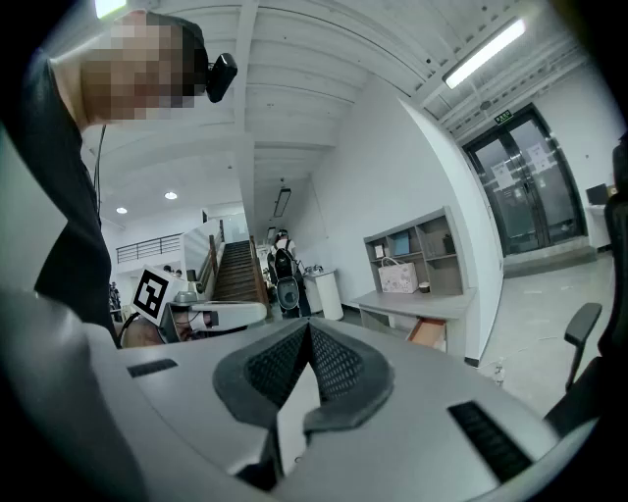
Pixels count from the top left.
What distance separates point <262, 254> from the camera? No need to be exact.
Around 504 cm
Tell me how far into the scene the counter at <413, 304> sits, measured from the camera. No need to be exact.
Around 89 cm
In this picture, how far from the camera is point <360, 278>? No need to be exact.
Around 194 cm
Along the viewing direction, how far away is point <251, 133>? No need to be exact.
Around 143 cm
